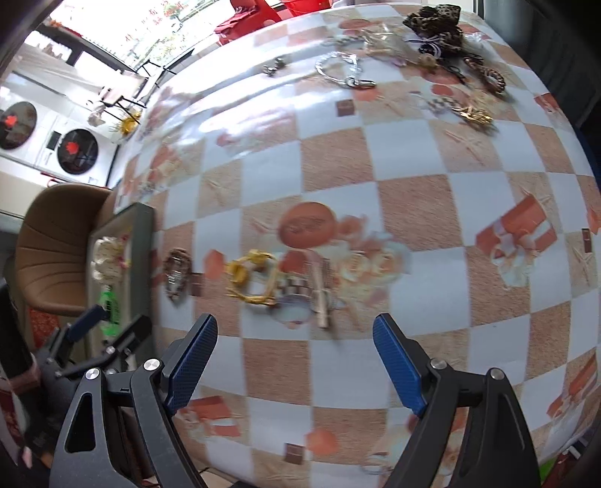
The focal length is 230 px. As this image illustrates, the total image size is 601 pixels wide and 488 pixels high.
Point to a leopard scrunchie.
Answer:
(435, 26)

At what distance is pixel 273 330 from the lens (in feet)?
0.640

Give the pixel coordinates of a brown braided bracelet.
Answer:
[176, 273]

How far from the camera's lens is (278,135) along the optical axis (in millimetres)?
228

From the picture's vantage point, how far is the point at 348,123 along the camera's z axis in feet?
0.652

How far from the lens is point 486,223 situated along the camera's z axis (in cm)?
14.0

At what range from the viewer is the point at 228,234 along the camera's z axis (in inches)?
9.04

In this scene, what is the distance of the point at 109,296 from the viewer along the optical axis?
11.71 inches

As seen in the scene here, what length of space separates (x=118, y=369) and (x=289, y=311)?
0.144 m

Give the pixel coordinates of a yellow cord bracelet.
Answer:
[253, 277]

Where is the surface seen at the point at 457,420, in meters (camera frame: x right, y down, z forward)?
(0.138, 0.139, 0.120)

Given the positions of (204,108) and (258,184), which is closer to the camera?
(258,184)

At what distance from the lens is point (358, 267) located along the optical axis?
17.7cm

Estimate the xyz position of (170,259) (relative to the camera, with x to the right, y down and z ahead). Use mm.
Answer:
(-152, 4, 256)

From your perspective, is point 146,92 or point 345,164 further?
point 146,92

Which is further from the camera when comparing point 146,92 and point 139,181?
point 146,92

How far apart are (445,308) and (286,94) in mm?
285

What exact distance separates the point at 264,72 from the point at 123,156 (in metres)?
2.210

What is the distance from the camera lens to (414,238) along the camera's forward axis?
16.4 cm

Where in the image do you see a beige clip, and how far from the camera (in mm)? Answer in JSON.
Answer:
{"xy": [321, 296], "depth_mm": 182}

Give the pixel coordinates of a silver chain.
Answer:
[344, 69]

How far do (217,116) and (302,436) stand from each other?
40.3 centimetres
